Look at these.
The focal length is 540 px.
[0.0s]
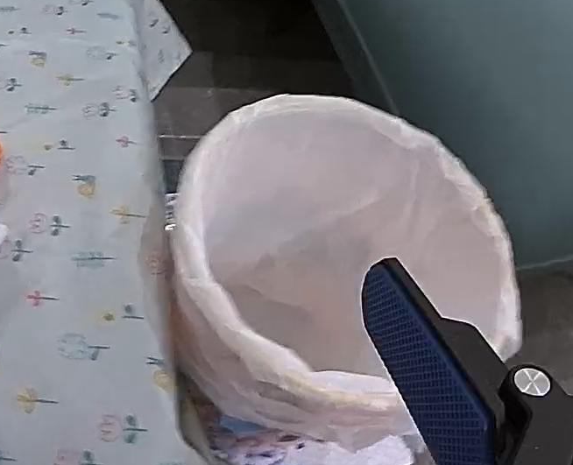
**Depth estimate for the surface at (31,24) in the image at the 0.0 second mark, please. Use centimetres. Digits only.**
40.5

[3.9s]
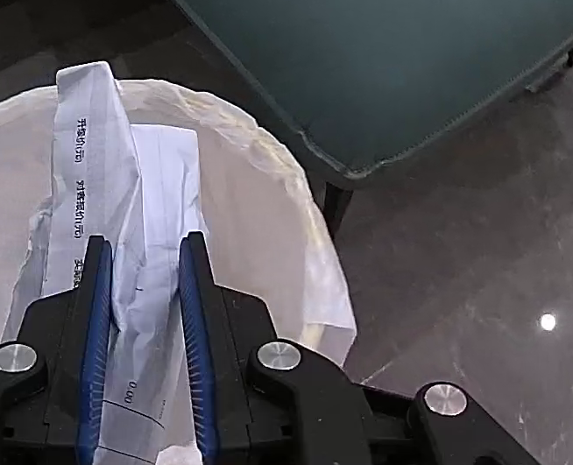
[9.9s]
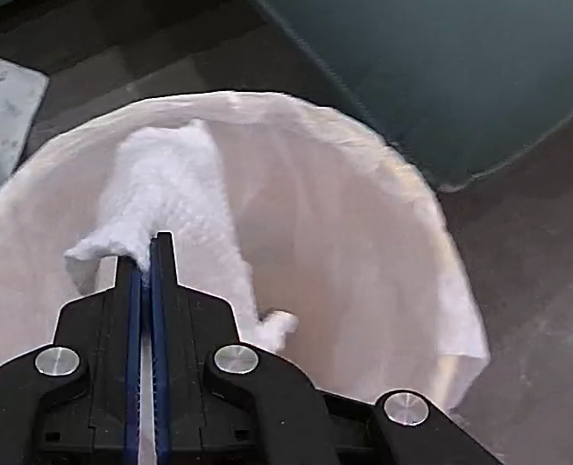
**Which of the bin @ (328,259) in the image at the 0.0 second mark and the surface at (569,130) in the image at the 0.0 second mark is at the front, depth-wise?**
bin @ (328,259) in the image at the 0.0 second mark

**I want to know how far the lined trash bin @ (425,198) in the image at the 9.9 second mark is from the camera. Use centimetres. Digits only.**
27.0

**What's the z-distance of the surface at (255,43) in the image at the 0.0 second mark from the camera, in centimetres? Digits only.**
118.4

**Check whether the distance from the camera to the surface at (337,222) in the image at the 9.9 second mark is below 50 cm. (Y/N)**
Y

